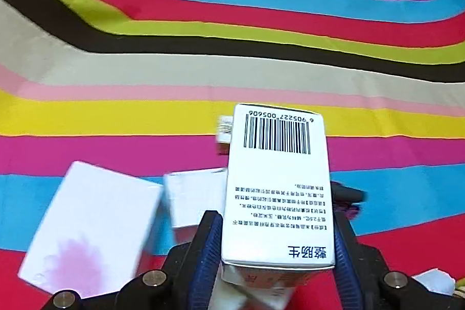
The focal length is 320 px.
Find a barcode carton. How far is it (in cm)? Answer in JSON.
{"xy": [277, 233], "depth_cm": 9.9}
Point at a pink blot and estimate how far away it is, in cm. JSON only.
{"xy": [75, 268], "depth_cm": 13.4}
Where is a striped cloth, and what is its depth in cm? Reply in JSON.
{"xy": [100, 30], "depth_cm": 33.3}
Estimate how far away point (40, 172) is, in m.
0.199
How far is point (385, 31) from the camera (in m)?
0.527
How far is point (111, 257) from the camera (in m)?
0.146
